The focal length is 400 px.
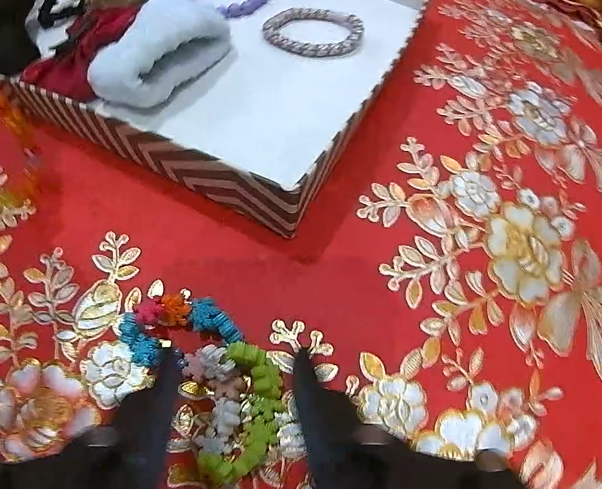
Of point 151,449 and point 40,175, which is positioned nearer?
point 151,449

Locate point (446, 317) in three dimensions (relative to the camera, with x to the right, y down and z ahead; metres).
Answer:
(0.062, 0.029, 0.158)

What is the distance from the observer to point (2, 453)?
0.12 metres

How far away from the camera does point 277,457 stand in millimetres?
130

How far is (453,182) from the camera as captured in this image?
0.19 meters

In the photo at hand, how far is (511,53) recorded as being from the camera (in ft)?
0.83

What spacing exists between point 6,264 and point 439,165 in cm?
22.3

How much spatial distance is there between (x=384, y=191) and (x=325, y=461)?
0.439 feet

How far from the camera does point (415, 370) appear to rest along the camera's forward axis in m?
0.15

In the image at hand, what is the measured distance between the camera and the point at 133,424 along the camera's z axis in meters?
0.08

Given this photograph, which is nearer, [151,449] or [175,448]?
[151,449]

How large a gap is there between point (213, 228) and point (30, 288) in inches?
3.61

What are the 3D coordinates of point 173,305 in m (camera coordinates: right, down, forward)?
(-0.049, 0.024, 0.146)

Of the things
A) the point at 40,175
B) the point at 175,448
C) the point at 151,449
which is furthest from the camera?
the point at 40,175

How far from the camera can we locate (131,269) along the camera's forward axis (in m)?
0.16

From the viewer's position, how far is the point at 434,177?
7.47 inches

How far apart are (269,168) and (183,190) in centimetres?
4.1

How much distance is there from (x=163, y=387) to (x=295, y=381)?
0.118 feet

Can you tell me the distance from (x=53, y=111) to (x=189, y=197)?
0.09 metres

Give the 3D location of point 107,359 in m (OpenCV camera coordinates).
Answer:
(-0.076, 0.046, 0.141)

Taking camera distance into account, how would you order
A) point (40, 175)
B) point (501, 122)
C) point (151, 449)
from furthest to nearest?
point (501, 122)
point (40, 175)
point (151, 449)

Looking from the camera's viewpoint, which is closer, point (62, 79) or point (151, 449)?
point (151, 449)

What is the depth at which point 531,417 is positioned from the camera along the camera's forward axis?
0.14 m
